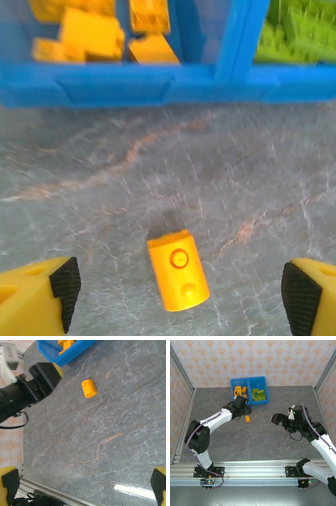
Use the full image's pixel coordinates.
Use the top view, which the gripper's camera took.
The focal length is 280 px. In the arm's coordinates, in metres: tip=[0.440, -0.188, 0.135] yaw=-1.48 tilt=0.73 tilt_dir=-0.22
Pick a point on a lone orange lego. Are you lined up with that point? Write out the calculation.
Lone orange lego: at (178, 270)
Where the gripper would land if it went straight down: (141, 251)
Error right in the image ~ 0.021 m
Error up in the image ~ -0.010 m
Image right, in the arm's axes = (cos(yaw), sin(yaw)) = (cos(-1.48), sin(-1.48)) = (0.091, -0.996)
Image up, in the arm's axes = (-sin(yaw), cos(yaw)) = (0.996, 0.091)
Move = error right * image right + error up * image up = 0.021 * (0.091, -0.996) + (-0.010) * (0.996, 0.091) = (-0.008, -0.022) m
Goal = tip + move = (0.440, -0.188) + (-0.008, -0.022) = (0.432, -0.210) m
Distance to move = sqrt((-0.008)**2 + (-0.022)**2) = 0.023 m
Lined up (within 0.02 m)? 0.023 >= 0.02, so no
